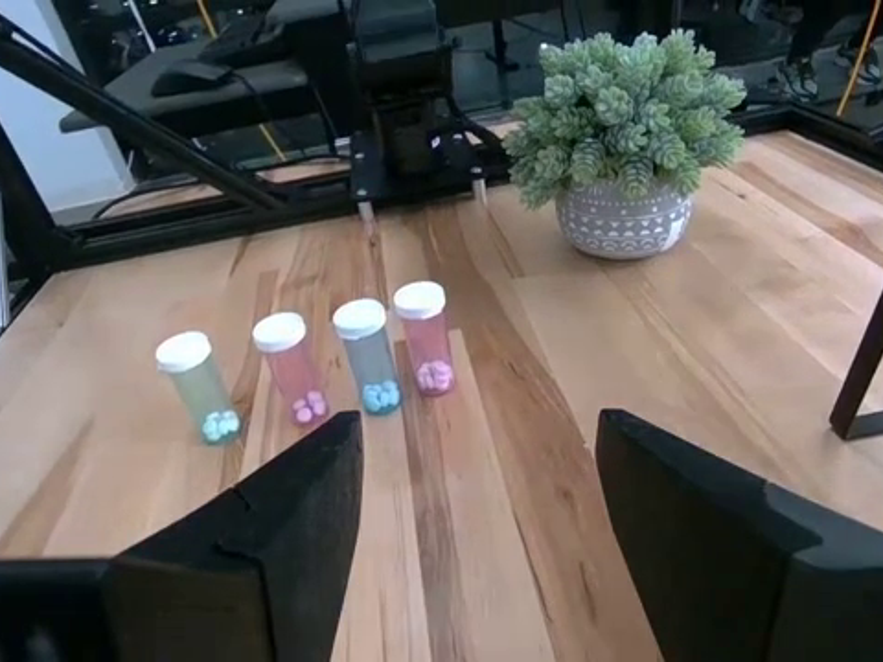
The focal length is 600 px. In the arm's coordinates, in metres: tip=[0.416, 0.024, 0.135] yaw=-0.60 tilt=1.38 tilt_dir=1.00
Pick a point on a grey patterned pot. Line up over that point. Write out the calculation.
Grey patterned pot: at (619, 228)
Spot straight below the gripper: below the picture
Offset right in the picture ≈ 0.098 m
Offset up in the picture ≈ 0.287 m
Picture right, in the arm's axes = (cos(yaw), sin(yaw)) = (cos(-0.60), sin(-0.60)) = (0.825, -0.565)
Picture up, in the arm's axes = (-sin(yaw), cos(yaw)) = (0.565, 0.825)
Move = offset right × picture right + offset up × picture up = 0.098 × (0.825, -0.565) + 0.287 × (0.565, 0.825) = (0.243, 0.181) m
New position = tip + move = (0.416, 0.024) + (0.243, 0.181) = (0.659, 0.205) m
Distance to move = √(0.243² + 0.181²) = 0.303 m
Lined up to begin with (within 0.02 m)? 0.303 ≥ 0.02, so no
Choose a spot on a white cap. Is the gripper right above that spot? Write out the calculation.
White cap: at (418, 300)
Spot straight below the gripper: below the picture
Offset right in the picture ≈ -0.031 m
Offset up in the picture ≈ 0.186 m
Picture right, in the arm's axes = (cos(yaw), sin(yaw)) = (cos(-0.60), sin(-0.60)) = (0.825, -0.565)
Picture up, in the arm's axes = (-sin(yaw), cos(yaw)) = (0.565, 0.825)
Move = offset right × picture right + offset up × picture up = -0.031 × (0.825, -0.565) + 0.186 × (0.565, 0.825) = (0.080, 0.171) m
New position = tip + move = (0.416, 0.024) + (0.080, 0.171) = (0.496, 0.195) m
Distance to move = √(0.080² + 0.171²) = 0.189 m
Lined up (within 0.02 m)? 0.189 ≥ 0.02, so no
